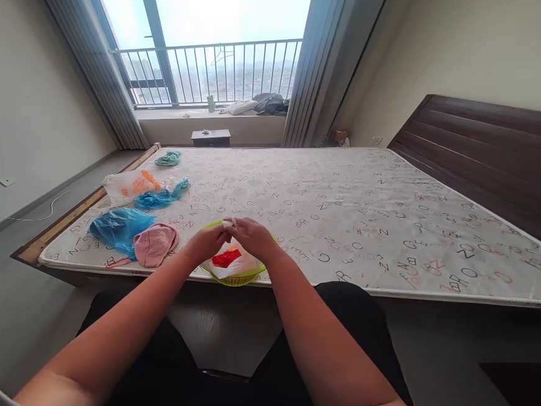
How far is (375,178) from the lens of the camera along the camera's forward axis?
1.470 meters

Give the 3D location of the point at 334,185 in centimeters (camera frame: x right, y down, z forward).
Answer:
(38.5, -15.1, 134.4)

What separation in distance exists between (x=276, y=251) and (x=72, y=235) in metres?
0.997

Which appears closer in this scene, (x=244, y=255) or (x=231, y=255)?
(x=244, y=255)

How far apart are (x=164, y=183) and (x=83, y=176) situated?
168.5cm

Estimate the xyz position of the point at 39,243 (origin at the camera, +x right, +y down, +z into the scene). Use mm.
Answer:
(-1010, 245, 636)

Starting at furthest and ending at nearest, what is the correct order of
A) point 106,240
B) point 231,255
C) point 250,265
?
point 106,240
point 231,255
point 250,265

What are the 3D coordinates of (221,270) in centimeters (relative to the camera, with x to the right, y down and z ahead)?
(-11.1, 20.5, 42.5)

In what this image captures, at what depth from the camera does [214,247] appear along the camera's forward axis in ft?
1.332

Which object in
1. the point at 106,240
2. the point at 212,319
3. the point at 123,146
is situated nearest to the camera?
the point at 106,240

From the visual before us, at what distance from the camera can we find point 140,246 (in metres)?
0.685

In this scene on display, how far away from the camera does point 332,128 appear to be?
2579 millimetres

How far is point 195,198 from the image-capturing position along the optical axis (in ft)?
3.439

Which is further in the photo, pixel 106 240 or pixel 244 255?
pixel 106 240

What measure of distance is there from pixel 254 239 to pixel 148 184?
95.2 centimetres

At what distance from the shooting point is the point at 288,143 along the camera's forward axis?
8.424ft

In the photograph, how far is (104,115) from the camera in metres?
1.876

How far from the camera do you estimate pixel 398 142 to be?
1.848 meters

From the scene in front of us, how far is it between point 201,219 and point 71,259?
0.589 meters

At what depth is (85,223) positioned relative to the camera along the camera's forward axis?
79.9 centimetres

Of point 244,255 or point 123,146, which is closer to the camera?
point 244,255

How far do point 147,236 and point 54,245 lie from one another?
485 millimetres

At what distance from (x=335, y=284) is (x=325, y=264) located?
0.233 m
